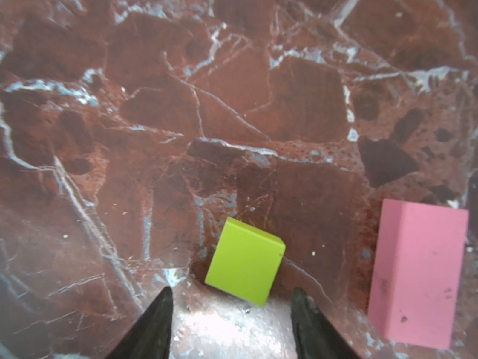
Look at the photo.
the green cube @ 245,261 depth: 9.7cm
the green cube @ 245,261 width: 3.1cm
